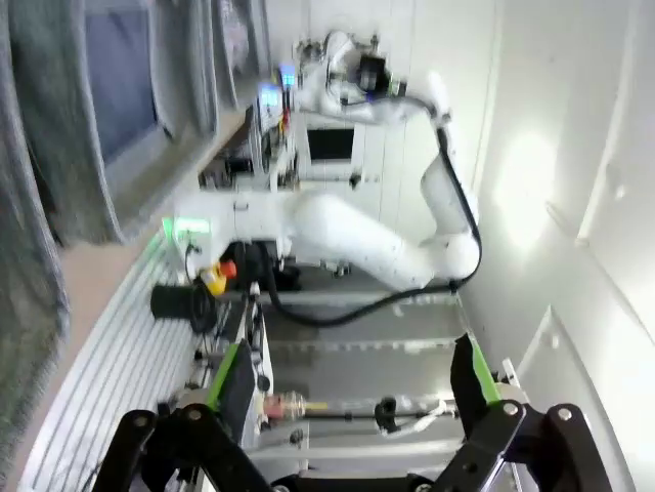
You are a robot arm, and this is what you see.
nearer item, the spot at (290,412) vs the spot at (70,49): The spot at (70,49)
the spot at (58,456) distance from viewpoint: 14.1 in
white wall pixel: (527,185)
